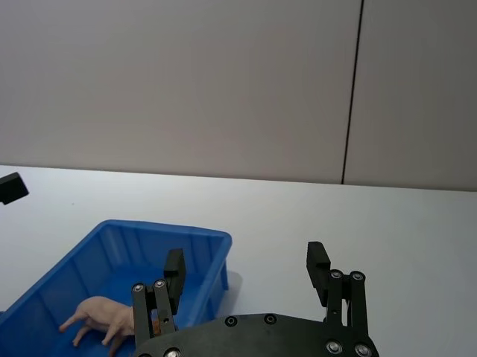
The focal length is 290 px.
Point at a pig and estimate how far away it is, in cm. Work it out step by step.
Location: (100, 316)
Edge pixels: (78, 304), (121, 343)
Size in the image = sqrt((121 - 78)**2 + (343 - 304)**2) = 58 px
True size ~ 6.3 cm
Distance = focal length * true size / size in the image = 290 * 6.3 / 58 = 31.5 cm
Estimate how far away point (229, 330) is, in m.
0.108
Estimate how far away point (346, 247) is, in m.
0.414
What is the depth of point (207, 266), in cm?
36.9
